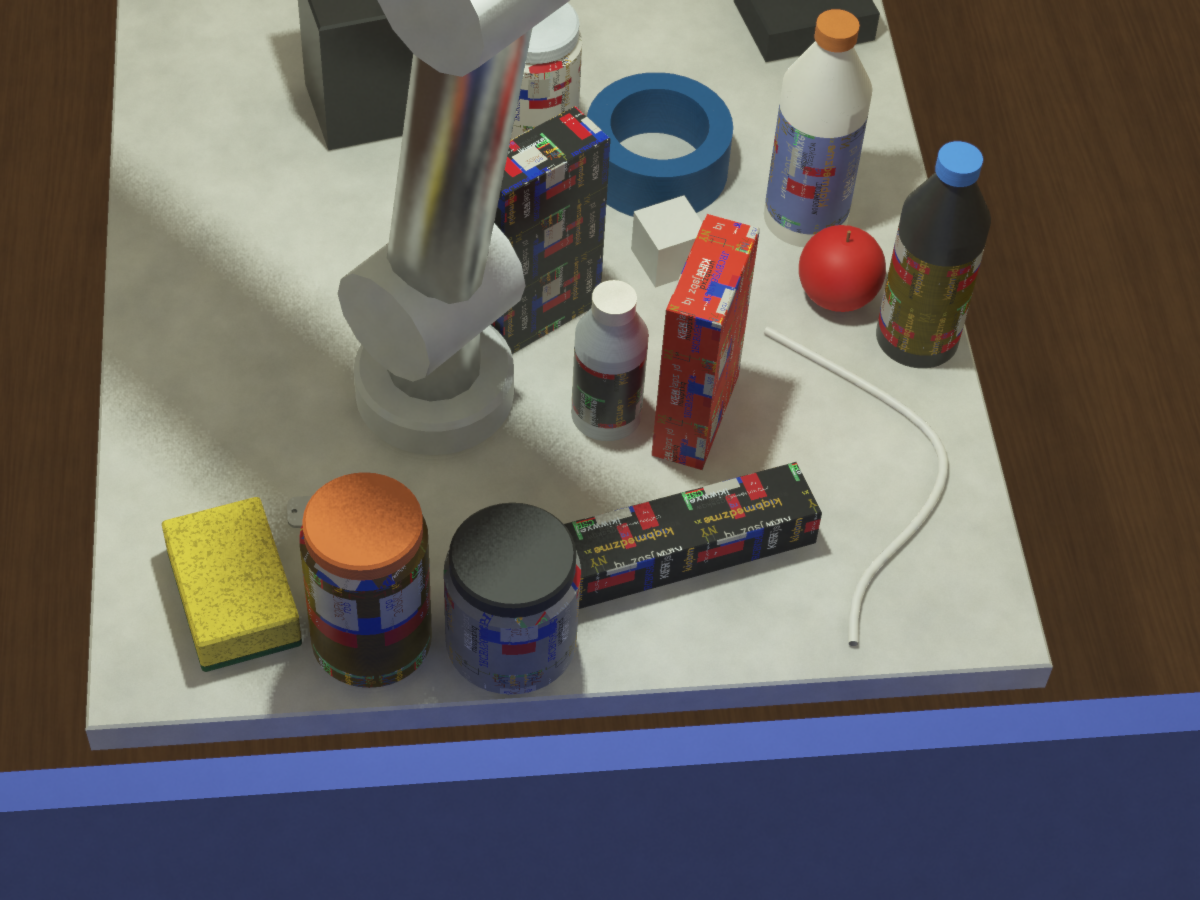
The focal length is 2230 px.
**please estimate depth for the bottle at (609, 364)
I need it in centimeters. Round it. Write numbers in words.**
One hundred fifty-one centimetres.

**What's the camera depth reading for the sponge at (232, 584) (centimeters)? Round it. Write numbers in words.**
One hundred forty-five centimetres.

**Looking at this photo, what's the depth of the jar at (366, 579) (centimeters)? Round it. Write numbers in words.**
One hundred thirty-five centimetres.

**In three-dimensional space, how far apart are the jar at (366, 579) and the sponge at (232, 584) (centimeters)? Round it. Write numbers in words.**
Fourteen centimetres.

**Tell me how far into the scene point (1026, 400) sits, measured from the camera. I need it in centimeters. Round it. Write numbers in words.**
Two hundred eighty-two centimetres.

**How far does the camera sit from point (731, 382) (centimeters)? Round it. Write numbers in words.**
One hundred fifty-nine centimetres.

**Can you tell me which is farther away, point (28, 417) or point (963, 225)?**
Point (28, 417).

